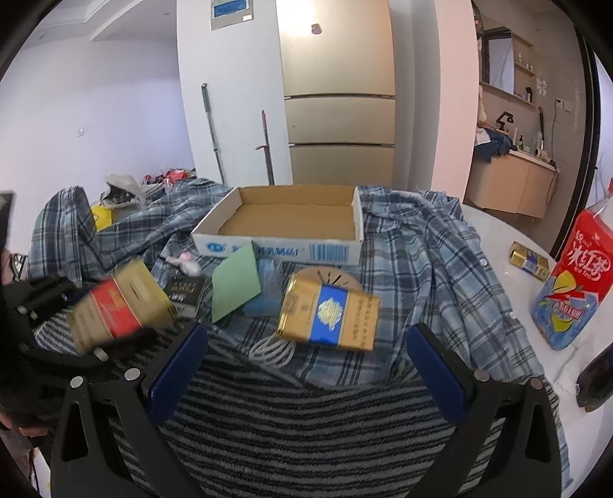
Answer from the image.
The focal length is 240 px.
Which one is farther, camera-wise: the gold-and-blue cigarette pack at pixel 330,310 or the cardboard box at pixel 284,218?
the cardboard box
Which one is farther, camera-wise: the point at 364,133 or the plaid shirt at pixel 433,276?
the point at 364,133
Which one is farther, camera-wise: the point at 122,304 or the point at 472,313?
the point at 472,313
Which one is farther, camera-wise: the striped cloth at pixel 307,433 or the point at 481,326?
the point at 481,326
